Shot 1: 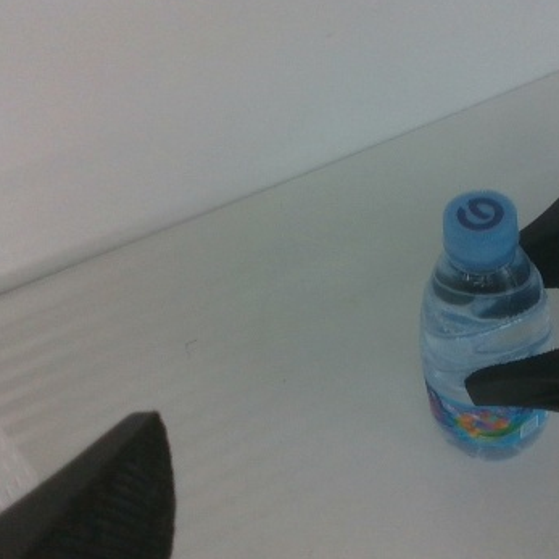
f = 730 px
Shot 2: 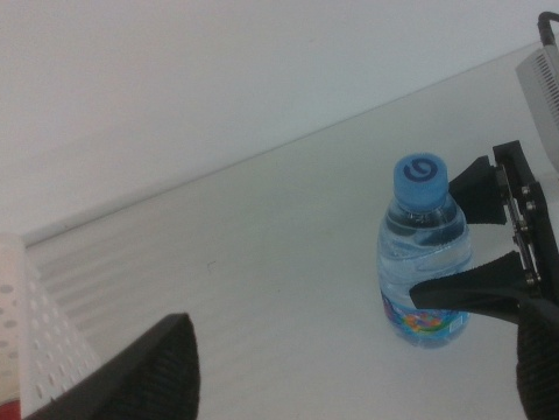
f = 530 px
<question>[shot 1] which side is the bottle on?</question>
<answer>right</answer>
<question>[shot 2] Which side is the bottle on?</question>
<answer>right</answer>
